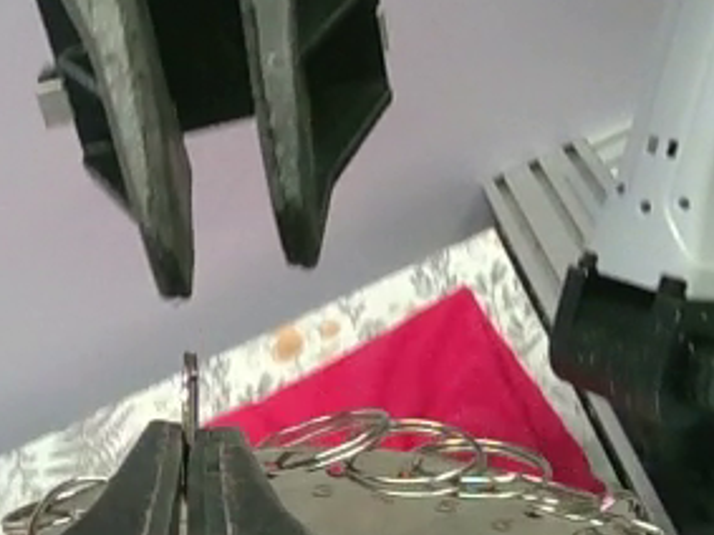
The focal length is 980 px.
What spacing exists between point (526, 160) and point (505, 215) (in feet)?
0.203

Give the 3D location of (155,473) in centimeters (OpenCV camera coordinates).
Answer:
(-2.4, 2.5, 11.4)

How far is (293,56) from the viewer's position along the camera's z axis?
6.06 inches

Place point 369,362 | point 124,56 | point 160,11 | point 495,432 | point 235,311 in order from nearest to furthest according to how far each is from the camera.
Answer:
point 124,56 → point 160,11 → point 495,432 → point 369,362 → point 235,311

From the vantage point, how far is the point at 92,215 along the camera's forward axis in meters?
0.801

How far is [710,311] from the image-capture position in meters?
0.499

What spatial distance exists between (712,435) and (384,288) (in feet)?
1.058

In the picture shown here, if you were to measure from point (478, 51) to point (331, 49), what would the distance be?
0.601 m

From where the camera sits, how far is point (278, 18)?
15.5 centimetres

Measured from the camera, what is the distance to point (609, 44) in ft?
2.643

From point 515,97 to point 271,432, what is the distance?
331 mm

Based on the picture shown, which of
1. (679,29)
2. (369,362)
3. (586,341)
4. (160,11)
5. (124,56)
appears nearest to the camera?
(124,56)

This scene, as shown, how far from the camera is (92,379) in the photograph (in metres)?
0.901

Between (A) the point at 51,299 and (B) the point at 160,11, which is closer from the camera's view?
(B) the point at 160,11

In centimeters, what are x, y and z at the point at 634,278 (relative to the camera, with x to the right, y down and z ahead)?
(13.4, 0.6, 50.6)

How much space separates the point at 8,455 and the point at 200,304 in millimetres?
228

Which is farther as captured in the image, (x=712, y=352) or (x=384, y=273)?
(x=384, y=273)

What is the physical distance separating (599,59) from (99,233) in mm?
424

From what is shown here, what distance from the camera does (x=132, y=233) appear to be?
2.692ft

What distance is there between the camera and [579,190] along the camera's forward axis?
805mm

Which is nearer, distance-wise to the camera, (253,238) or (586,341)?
(586,341)

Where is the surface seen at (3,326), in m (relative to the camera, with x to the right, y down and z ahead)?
(-0.317, 0.053, 0.847)

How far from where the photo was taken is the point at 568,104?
831mm
